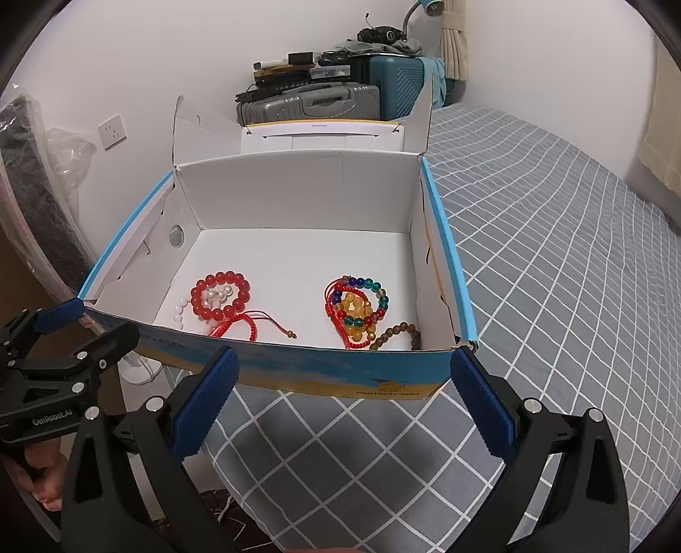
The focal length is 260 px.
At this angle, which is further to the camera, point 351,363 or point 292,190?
point 292,190

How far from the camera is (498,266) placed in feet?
1.060

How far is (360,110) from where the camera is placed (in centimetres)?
74.7

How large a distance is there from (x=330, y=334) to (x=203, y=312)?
0.146 meters

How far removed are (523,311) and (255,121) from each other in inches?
30.15

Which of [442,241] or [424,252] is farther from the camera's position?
[424,252]

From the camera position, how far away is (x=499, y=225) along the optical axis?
0.395 metres

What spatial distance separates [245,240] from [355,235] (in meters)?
0.158

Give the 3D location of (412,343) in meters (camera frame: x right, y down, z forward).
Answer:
(0.065, 0.066, 0.250)

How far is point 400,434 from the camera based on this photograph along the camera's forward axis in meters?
0.192

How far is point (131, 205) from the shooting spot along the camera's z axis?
64.9 cm

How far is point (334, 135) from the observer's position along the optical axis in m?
0.474

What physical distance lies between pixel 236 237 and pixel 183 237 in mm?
85

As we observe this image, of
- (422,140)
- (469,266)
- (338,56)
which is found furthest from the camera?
(338,56)

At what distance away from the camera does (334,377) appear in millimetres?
174

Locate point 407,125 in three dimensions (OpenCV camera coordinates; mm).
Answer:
(116, -296, 442)

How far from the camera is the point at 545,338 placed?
0.243 meters

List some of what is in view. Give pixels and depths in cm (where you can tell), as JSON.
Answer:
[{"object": "red bead bracelet", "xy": [219, 296]}, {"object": "grey checked bedspread", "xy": [574, 255]}, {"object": "brown bead bracelet", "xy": [396, 334]}, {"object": "multicoloured bead bracelet", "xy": [359, 311]}, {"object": "open white cardboard box", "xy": [298, 200], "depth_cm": 33.1}, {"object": "red cord bracelet", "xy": [247, 326]}]
